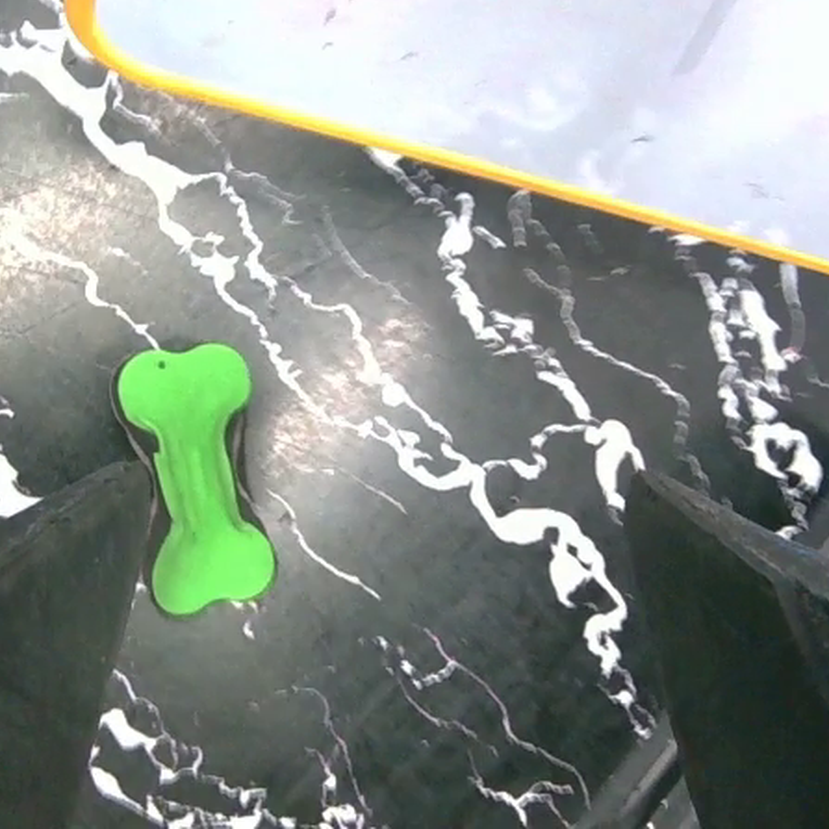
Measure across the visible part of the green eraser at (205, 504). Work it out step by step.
Physical span ≈ 7.0 cm
Endpoints: (175, 353), (224, 599)
Span in the image = √((224 - 175)² + (599 - 353)²) = 251 px
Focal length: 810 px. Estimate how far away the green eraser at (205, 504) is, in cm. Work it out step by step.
Distance from the camera = focal length · physical span / span in the image = 810 · 7.0 / 251 = 22.6 cm
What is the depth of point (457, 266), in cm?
27.1
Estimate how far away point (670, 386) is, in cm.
31.1
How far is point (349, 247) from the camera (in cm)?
25.6
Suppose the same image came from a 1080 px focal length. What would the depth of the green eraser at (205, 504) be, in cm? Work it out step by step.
Distance from the camera = focal length · physical span / span in the image = 1080 · 7.0 / 251 = 30.1 cm
